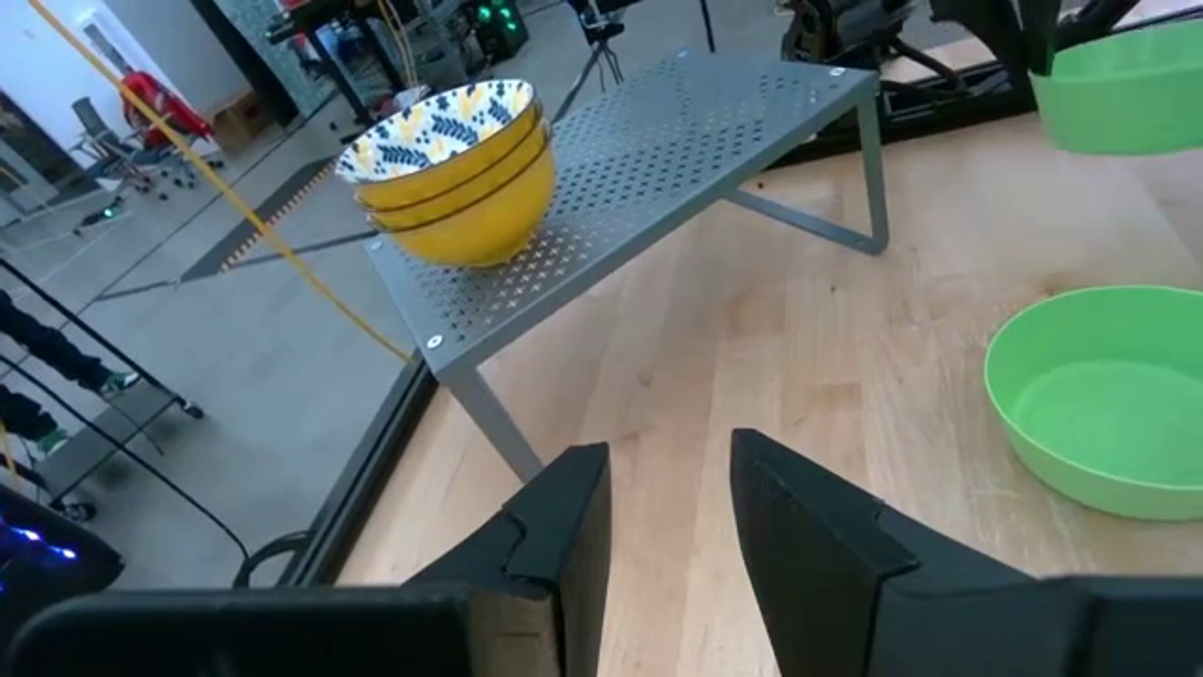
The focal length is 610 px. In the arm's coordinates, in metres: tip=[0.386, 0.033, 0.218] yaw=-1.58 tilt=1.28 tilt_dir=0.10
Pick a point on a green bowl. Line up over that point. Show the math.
Green bowl: at (1096, 356)
Where the gripper would land: below the image
Gap right in the image ≈ 0.191 m
Gap up in the image ≈ 0.169 m
Image right, in the arm's axes = (cos(yaw), sin(yaw)) = (cos(-1.58), sin(-1.58)) = (-0.009, -1.000)
Image up, in the arm's axes = (-sin(yaw), cos(yaw)) = (1.000, -0.009)
Move = gap right × image right + gap up × image up = 0.191 × (-0.009, -1.000) + 0.169 × (1.000, -0.009) = (0.167, -0.193) m
New position = tip + move = (0.386, 0.033) + (0.167, -0.193) = (0.553, -0.160) m
Length of the move = √(0.167² + (-0.193)²) = 0.255 m
Lined up already (within 0.02 m)? 0.255 ≥ 0.02, so no
